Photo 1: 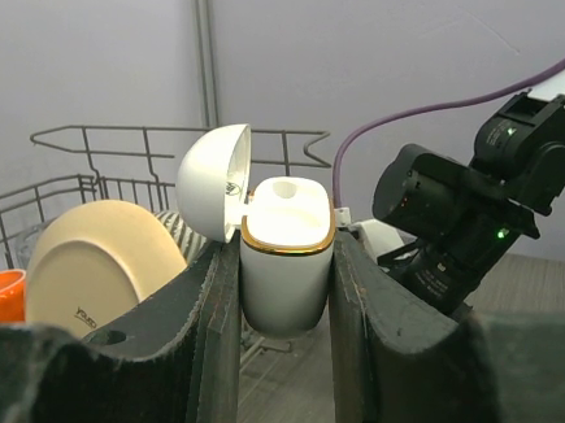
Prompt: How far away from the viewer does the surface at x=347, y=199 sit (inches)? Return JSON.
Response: {"answer_in": 37.6}

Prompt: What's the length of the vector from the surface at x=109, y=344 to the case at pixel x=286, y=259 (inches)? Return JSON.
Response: {"answer_in": 2.0}

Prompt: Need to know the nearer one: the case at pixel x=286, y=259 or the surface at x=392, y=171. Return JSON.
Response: {"answer": "case at pixel x=286, y=259"}

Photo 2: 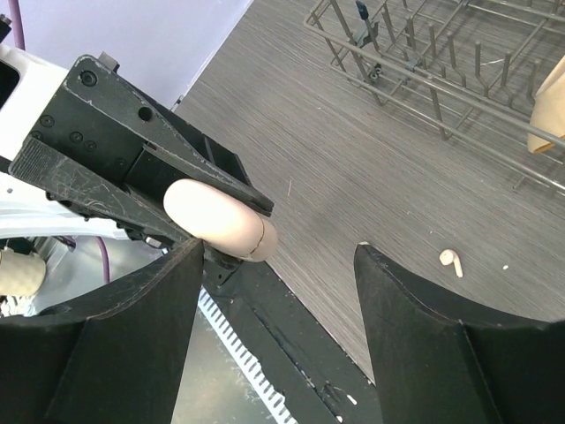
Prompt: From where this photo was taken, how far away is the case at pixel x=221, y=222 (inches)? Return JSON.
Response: {"answer_in": 5.7}

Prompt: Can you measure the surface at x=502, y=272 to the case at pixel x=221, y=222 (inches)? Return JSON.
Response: {"answer_in": 13.0}

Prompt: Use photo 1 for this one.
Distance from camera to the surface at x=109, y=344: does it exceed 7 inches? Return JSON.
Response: {"answer": false}

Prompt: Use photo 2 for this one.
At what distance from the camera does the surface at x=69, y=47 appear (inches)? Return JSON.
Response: {"answer_in": 21.8}

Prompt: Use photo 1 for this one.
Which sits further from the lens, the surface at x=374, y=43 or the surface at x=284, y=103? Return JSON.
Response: {"answer": "surface at x=284, y=103"}

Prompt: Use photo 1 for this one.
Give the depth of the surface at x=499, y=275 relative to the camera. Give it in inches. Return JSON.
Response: {"answer_in": 28.6}

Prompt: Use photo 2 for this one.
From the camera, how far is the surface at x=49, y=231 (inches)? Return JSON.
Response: {"answer_in": 16.1}

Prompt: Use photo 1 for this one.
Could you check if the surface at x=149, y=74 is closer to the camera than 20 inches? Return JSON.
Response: {"answer": false}

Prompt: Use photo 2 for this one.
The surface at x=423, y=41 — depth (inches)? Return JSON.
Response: {"answer_in": 17.5}

